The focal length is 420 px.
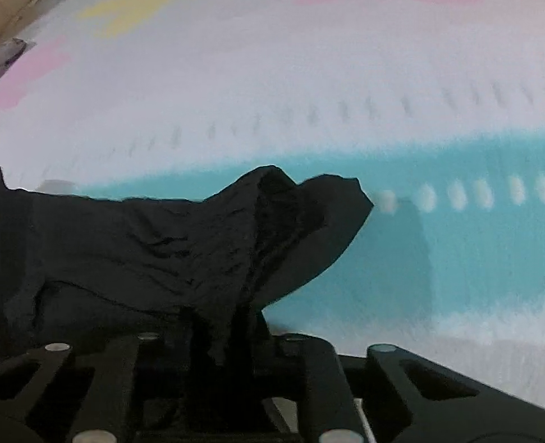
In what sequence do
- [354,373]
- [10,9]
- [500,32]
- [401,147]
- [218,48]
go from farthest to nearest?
[10,9] > [218,48] > [500,32] > [401,147] > [354,373]

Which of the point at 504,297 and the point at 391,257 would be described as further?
the point at 391,257

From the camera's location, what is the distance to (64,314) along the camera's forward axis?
186mm

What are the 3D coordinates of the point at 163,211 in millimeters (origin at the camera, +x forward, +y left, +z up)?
(199, 53, 5)

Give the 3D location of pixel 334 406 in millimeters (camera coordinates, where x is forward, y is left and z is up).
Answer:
(68, -11, -32)

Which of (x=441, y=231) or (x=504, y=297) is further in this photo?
(x=441, y=231)

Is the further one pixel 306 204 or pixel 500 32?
pixel 500 32

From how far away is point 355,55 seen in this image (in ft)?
1.038

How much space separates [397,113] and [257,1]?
0.879ft

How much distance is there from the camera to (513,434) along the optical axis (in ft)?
0.180

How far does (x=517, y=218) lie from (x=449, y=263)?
1.89 inches

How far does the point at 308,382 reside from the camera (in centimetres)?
7.7

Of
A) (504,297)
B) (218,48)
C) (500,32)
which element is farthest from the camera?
(218,48)

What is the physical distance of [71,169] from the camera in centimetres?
33.0

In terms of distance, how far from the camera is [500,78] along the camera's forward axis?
0.854ft

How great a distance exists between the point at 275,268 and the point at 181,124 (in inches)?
7.70

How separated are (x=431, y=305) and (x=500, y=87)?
17.7cm

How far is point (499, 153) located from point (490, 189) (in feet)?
0.101

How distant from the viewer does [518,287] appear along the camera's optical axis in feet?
0.542

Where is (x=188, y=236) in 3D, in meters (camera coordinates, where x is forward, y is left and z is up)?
(0.186, 0.037, -0.007)

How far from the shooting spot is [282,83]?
0.316m

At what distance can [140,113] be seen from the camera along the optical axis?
35.1 centimetres

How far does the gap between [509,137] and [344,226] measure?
5.46 inches
